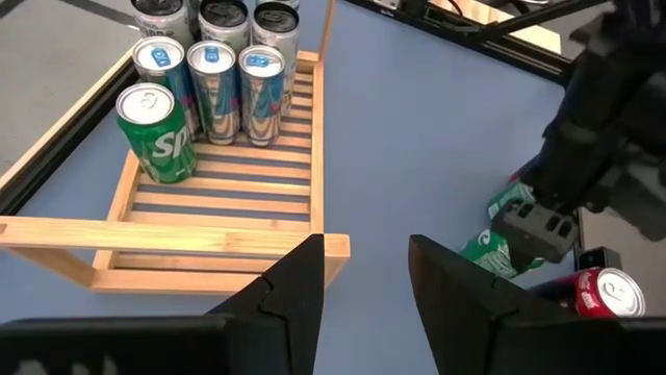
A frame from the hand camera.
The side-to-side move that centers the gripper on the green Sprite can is 0.194 m left.
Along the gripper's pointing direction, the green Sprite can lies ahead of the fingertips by 0.244 m.
